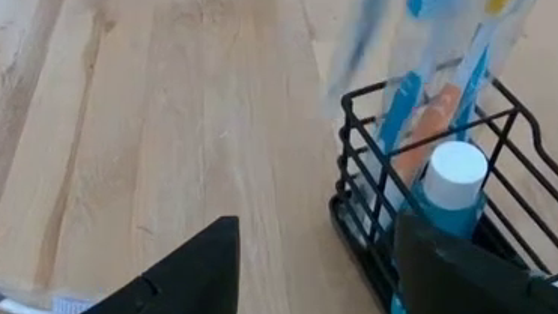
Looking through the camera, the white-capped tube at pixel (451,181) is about 19.6 cm away.
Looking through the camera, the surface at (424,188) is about 20.9 cm away.
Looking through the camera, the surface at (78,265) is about 29.2 cm away.
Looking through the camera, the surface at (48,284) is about 28.5 cm away.
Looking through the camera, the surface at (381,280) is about 26.3 cm away.
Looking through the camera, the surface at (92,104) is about 38.2 cm away.
